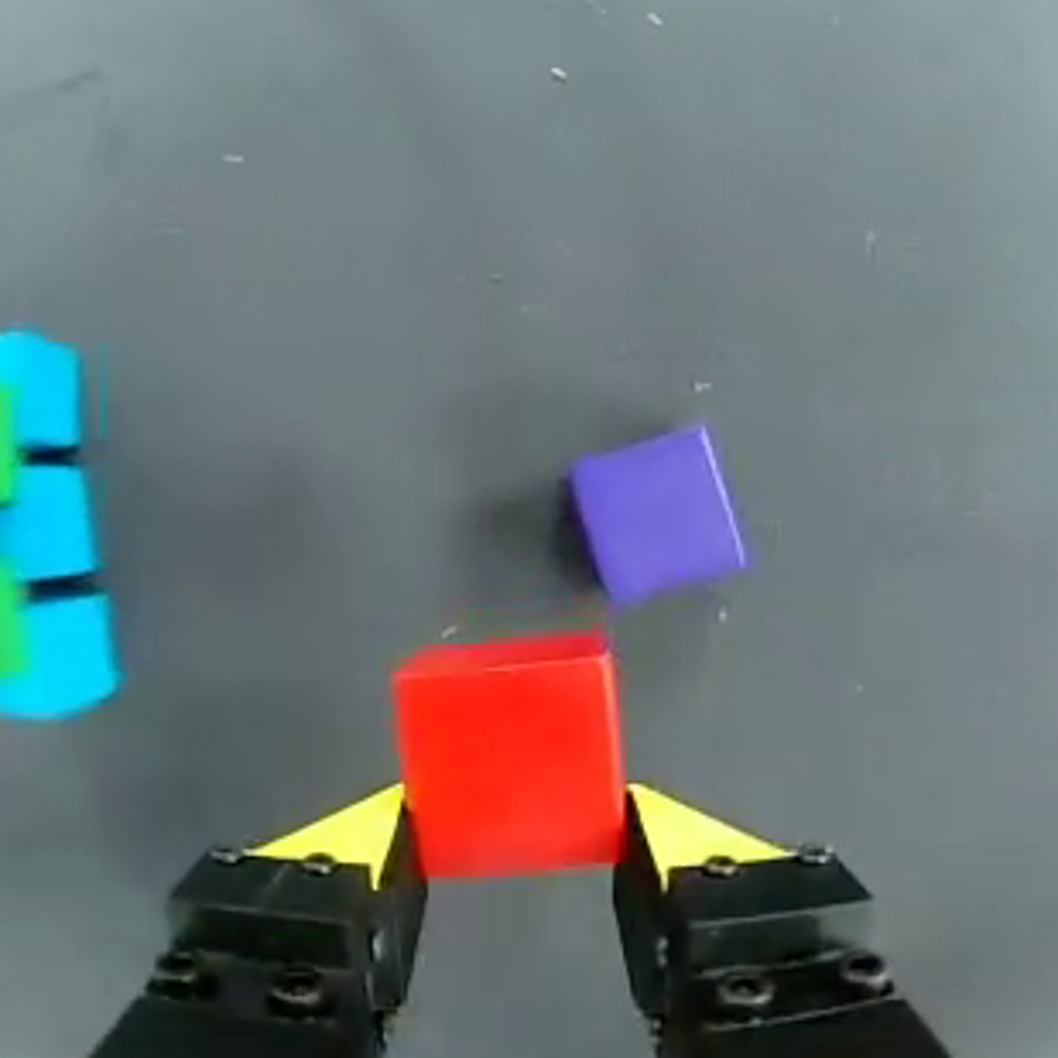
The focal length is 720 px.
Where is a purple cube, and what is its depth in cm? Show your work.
Location: (659, 515)
Opposite edges: (578, 538), (726, 495)
Size in pixels = √((726 - 578)² + (538 - 495)²) = 154 px
Physical size ≈ 3.1 cm
Distance = focal length · physical size / size in pixels = 720 · 3.1 / 154 = 14.5 cm
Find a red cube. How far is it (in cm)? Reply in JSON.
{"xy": [508, 748], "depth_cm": 9.2}
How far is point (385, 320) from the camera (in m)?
0.174
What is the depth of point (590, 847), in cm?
9.2
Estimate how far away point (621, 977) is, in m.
0.173
